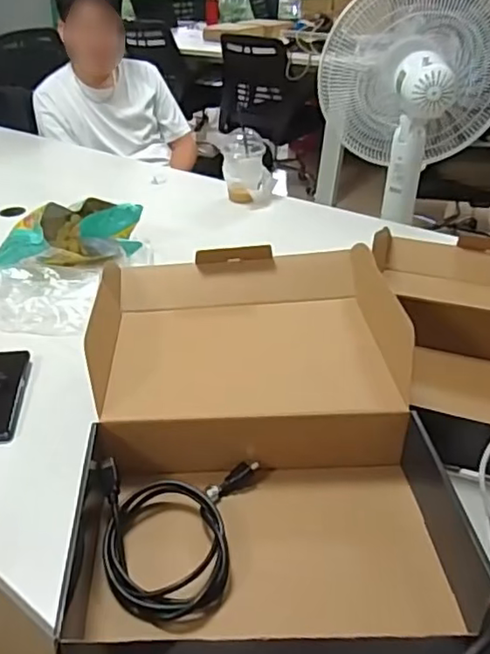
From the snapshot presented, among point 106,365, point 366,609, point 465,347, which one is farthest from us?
point 465,347

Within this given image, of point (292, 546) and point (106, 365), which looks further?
point (106, 365)

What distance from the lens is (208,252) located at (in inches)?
33.65

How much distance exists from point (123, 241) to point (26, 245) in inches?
6.55

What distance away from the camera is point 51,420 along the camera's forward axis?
0.752 m

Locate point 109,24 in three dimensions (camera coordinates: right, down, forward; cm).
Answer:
(-40.7, -90.6, 173.4)

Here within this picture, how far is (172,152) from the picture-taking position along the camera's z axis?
2.005 metres

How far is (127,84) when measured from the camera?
73.65 inches

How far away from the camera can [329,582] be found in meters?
0.565

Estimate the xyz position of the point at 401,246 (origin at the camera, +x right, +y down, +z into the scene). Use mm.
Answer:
(275, -144, 1096)

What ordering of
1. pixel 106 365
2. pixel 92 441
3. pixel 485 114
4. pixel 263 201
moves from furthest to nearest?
pixel 485 114 → pixel 263 201 → pixel 106 365 → pixel 92 441

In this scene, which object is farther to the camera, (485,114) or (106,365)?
(485,114)

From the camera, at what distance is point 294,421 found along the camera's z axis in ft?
2.176

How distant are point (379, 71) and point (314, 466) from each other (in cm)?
121.4

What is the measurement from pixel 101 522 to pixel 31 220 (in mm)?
592

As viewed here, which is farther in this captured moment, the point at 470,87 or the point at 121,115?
the point at 121,115

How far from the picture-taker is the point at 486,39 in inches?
54.23

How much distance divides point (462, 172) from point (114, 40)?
144.3 cm

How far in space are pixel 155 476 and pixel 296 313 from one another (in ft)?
0.958

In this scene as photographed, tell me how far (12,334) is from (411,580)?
633 mm

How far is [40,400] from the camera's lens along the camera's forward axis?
0.769m

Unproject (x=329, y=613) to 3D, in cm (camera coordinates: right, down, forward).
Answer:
(7.2, 24.9, 54.0)

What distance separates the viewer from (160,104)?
1945 mm
